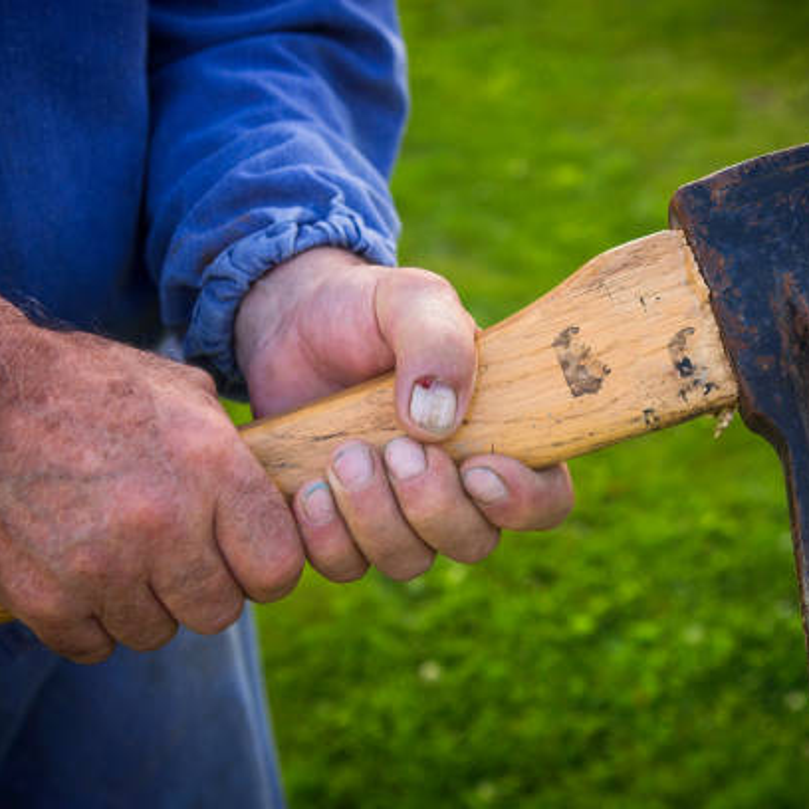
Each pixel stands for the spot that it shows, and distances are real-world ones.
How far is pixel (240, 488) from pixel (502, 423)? Approximately 10.2 cm.
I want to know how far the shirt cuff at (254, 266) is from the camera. Approximately 48.3 cm.
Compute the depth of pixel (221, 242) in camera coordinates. Approximately 48.4 cm.
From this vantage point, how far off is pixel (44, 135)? Approximately 46.5 cm.
